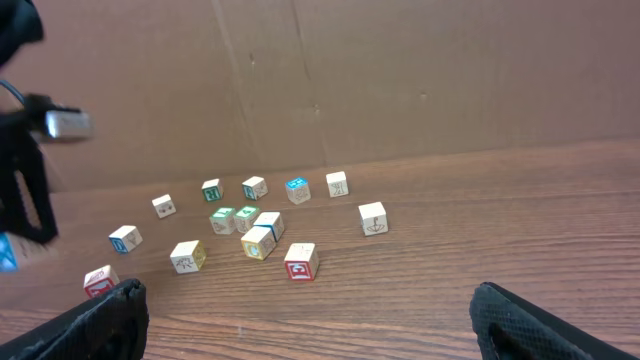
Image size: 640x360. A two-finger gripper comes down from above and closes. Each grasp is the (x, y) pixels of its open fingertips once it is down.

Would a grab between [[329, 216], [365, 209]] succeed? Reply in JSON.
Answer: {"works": false, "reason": "misses"}

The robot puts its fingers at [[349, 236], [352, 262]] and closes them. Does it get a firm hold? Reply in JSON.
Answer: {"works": false, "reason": "misses"}

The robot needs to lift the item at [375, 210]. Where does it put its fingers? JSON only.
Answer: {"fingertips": [[354, 228], [393, 221]]}

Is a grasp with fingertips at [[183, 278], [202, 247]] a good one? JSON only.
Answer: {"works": true}

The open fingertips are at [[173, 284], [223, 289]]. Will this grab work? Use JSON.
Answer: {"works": false, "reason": "misses"}

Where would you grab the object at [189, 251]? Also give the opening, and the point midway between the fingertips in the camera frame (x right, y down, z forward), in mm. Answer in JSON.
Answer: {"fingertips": [[165, 265], [211, 267]], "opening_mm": 74, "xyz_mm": [-172, 116, 429]}

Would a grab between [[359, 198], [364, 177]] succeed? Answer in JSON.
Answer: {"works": false, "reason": "misses"}

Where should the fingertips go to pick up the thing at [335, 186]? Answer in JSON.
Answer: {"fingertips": [[324, 193], [352, 188]]}

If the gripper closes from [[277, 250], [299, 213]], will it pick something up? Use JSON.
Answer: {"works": false, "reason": "slips"}

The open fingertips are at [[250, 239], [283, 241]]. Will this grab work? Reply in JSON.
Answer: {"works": true}

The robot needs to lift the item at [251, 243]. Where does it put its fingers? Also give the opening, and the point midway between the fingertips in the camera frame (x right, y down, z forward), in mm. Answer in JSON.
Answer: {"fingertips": [[256, 260], [284, 223]], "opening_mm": 83, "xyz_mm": [-62, 84, 444]}

